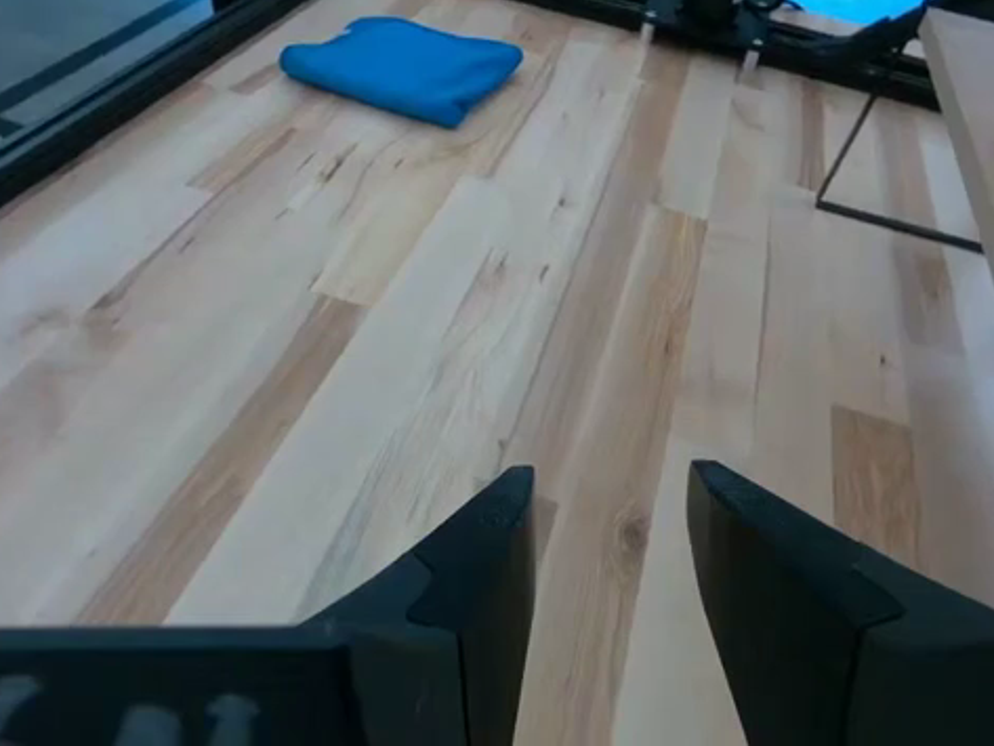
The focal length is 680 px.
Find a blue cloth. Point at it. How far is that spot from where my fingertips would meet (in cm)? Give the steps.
Where the fingertips would meet: pixel (610, 494), depth ~ 11.0 cm
Blue cloth: pixel (410, 70), depth ~ 54.1 cm
Ahead = object depth - fingertip depth = 54.1 - 11.0 = 43.1 cm
Right of the fingertips ~ -11.9 cm
Down from the fingertips ~ -26.2 cm
Distance = sqrt(ahead**2 + right**2 + down**2) = sqrt(43.1**2 + (-11.9)**2 + (-26.2)**2) = 51.8 cm
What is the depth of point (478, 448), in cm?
33.3
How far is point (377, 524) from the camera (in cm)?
29.8
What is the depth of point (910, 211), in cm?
54.4
